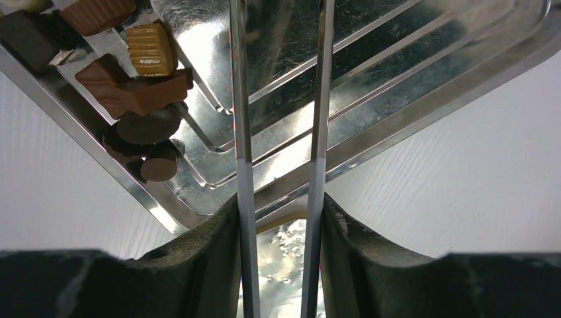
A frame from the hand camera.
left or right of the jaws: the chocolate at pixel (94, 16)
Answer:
left
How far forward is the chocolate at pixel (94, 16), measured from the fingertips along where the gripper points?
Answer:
7.0 centimeters
